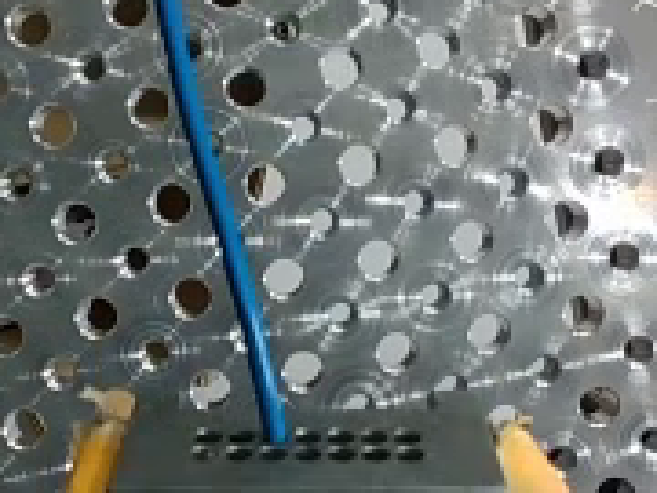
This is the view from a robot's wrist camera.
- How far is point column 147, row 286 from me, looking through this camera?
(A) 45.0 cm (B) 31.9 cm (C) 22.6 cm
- C
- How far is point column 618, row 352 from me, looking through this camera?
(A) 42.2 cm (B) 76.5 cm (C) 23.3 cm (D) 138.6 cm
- C
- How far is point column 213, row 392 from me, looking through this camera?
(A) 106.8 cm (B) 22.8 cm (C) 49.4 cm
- B
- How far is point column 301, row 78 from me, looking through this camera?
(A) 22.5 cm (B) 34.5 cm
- A
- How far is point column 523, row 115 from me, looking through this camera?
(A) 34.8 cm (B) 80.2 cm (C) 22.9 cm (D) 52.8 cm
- C
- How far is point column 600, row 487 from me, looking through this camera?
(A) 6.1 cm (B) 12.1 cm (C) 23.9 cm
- C
